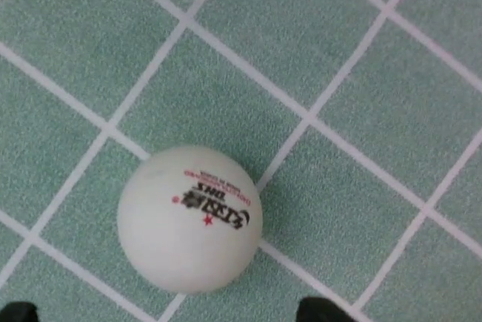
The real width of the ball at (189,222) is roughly 0.04 metres.
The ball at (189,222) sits 0.17 metres from the camera.
